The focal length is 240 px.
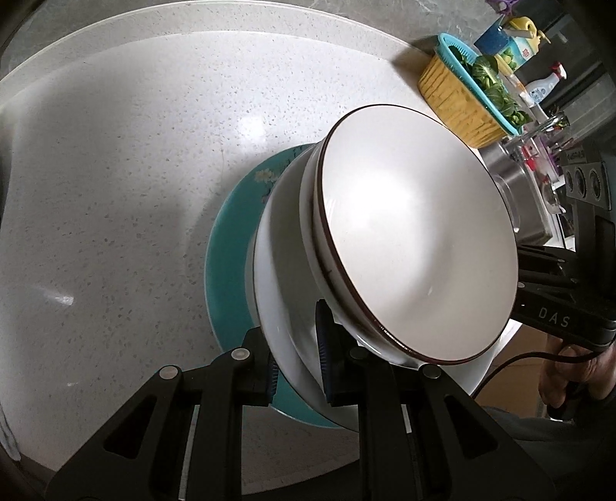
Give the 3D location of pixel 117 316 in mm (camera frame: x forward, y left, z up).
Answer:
(156, 160, -55)

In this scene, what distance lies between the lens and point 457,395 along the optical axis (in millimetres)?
54

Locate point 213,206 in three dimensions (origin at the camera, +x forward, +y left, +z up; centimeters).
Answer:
(21.2, 8.3, 4.4)

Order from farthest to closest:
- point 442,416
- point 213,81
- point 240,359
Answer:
1. point 213,81
2. point 240,359
3. point 442,416

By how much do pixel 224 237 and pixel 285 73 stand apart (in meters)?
0.32

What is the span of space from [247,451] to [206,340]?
11.3 centimetres

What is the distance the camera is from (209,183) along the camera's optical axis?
0.22 metres

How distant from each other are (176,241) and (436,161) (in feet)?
0.72

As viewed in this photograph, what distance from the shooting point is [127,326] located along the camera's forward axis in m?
0.16

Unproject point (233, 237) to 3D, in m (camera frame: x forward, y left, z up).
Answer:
(0.144, 0.043, 0.010)

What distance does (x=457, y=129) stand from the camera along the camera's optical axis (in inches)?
16.07

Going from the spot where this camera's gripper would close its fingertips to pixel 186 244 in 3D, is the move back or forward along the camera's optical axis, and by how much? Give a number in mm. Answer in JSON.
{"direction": "forward", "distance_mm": 64}

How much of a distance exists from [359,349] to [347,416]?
0.121 ft

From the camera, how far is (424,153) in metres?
0.14

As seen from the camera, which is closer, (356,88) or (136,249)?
(136,249)

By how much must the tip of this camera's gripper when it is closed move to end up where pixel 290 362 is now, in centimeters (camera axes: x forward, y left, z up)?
(-4.0, 0.4, -1.0)

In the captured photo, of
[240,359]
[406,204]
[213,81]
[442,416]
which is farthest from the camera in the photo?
[213,81]

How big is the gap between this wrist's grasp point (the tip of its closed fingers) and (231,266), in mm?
50

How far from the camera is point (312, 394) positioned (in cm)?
8.7

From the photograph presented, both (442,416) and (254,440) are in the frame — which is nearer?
(442,416)

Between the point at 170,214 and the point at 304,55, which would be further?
the point at 304,55

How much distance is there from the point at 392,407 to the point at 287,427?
6.82 inches

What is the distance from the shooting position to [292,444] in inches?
6.71

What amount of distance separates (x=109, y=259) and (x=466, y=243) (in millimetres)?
297

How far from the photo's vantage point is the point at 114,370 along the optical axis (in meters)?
0.14

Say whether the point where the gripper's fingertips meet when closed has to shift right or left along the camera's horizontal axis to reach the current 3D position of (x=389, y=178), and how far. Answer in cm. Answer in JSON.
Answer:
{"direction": "right", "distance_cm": 5.9}

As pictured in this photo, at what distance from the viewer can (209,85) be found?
0.828 ft
